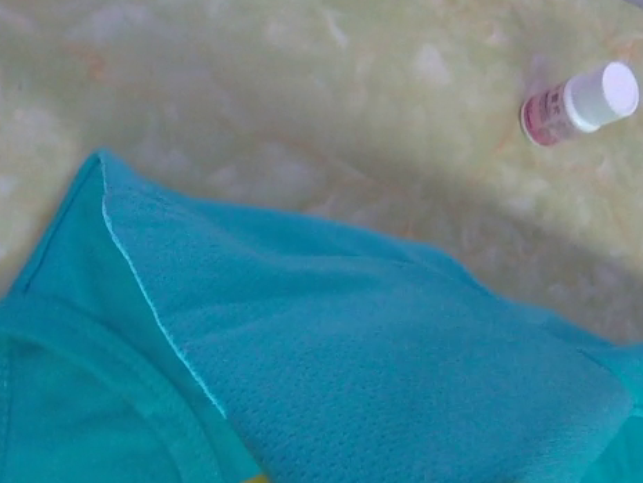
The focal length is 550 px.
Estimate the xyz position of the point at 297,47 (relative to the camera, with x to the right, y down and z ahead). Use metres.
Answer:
(-0.009, -0.081, 0.232)

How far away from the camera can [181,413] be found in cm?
19.2

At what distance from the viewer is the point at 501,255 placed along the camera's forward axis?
264 millimetres

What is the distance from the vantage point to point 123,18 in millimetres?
205

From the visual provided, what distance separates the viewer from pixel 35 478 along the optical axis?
173 mm

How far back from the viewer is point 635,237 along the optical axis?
30.8 cm

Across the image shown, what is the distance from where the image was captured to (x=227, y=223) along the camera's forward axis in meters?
0.201

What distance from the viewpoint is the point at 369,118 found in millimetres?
243

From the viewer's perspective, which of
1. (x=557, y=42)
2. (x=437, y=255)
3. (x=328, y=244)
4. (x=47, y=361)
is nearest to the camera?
(x=47, y=361)

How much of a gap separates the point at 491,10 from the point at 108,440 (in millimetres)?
264

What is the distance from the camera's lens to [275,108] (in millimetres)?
225

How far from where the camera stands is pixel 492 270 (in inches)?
10.26

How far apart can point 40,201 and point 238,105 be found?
0.079m

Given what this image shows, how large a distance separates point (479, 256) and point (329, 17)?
129mm

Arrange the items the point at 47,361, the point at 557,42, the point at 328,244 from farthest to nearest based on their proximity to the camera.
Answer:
1. the point at 557,42
2. the point at 328,244
3. the point at 47,361

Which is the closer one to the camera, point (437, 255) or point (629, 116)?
point (437, 255)

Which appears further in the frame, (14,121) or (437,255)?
(437,255)

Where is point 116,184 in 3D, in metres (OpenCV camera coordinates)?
(-0.065, -0.018, 0.180)

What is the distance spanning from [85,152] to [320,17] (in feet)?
0.372

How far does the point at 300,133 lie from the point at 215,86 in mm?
38

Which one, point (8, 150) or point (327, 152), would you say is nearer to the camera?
point (8, 150)

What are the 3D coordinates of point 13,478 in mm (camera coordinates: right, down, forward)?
(-94, 73, 171)

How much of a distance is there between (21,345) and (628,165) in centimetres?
32.0
